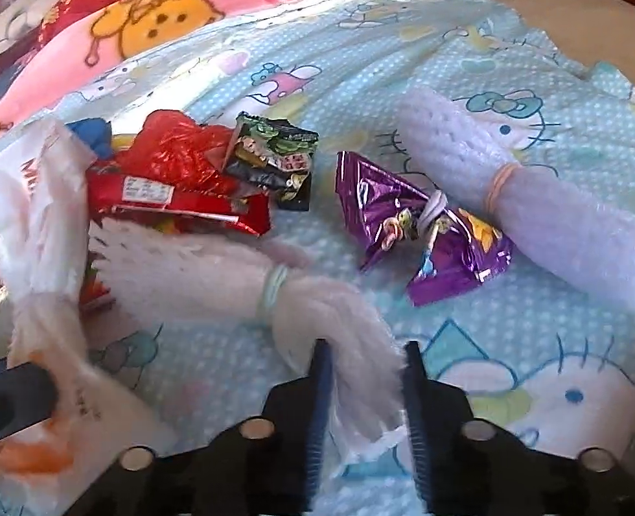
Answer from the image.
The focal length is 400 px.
direct distance the surface at x=330, y=204–the surface at x=629, y=267 - 142 millimetres
distance from camera to the surface at x=258, y=50 - 361 millimetres
the surface at x=467, y=39 z distance from camera - 290 millimetres
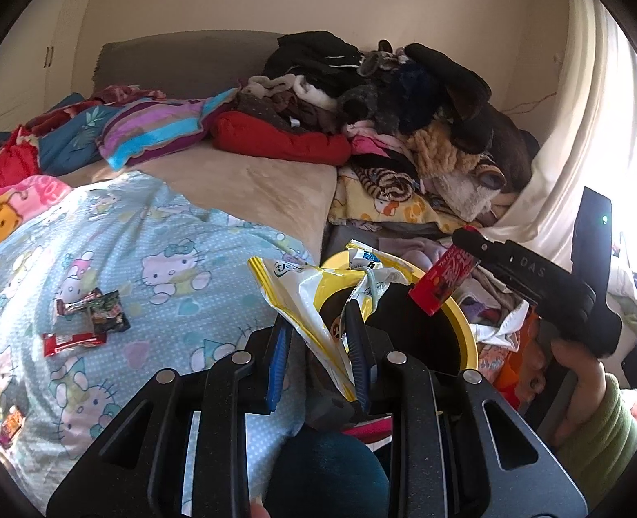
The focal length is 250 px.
direct distance the surface at x=518, y=153–the surface at x=252, y=197 - 1041 millimetres
distance from camera to the surface at x=315, y=146 - 838 millimetres
the surface at x=252, y=197 z distance from camera - 548 millimetres
